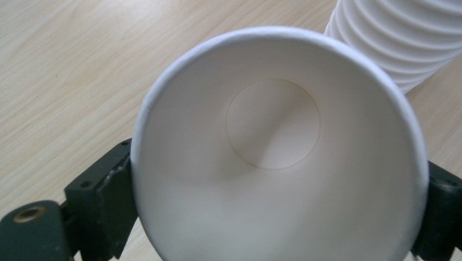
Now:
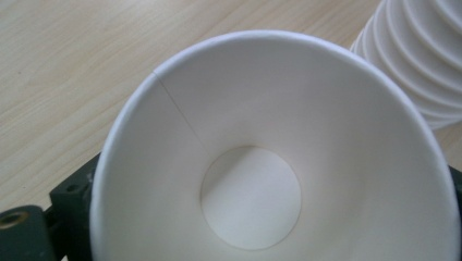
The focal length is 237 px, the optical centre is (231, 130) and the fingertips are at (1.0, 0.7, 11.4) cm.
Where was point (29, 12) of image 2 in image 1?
[61, 28]
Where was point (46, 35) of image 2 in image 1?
[75, 45]
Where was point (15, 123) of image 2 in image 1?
[56, 115]
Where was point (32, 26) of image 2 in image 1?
[63, 39]
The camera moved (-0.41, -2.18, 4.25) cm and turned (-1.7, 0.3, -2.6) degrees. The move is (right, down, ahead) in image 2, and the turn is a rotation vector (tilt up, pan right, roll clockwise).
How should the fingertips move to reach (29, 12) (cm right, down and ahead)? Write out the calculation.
Same point in image 1: (61, 28)
Lens distortion: small
Without the rotation = (61, 28) rotated by (1.7, -0.3, 2.6) degrees = (62, 11)
Shift in x = 62 - 29 = 33 px
Pixels from centre = 62 - 231 = -169 px
Depth = (focal length * move right - pixels from centre * move ahead) / shift = (237 * (-0.41) - (-169) * 4.25) / 33 = (-97.17 - (-718.25)) / 33 = 621.08 / 33 = 18.8 cm
Right of the camera ~ -16.1 cm
Down from the camera ~ -9.5 cm
Offset = (right, down, depth) - fingertips = (-16.1, -9.5, 18.8) - (1.0, 0.7, 11.4) = (-17.1, -10.2, 7.4) cm
Between the fingers? no
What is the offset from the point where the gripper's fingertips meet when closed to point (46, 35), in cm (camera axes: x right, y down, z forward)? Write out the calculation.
Same point in image 1: (75, 45)
Lens distortion: small
Without the rotation = (75, 45) rotated by (1.7, -0.3, 2.6) degrees = (76, 30)
Shift in x = 76 - 46 = 30 px
Pixels from centre = 76 - 231 = -155 px
Depth = (focal length * move right - pixels from centre * move ahead) / shift = (237 * (-0.41) - (-155) * 4.25) / 30 = (-97.17 - (-658.75)) / 30 = 561.58 / 30 = 18.7 cm
Right of the camera = (x - centre x) * depth / focal length = (46 - 231) * 18.7 / 237 = -14.6 cm
Down from the camera = (y - centre y) * depth / focal length = (35 - 130) * 18.7 / 237 = -7.5 cm
Offset = (right, down, depth) - fingertips = (-14.6, -7.5, 18.7) - (1.0, 0.7, 11.4) = (-15.6, -8.2, 7.3) cm
Between the fingers? no
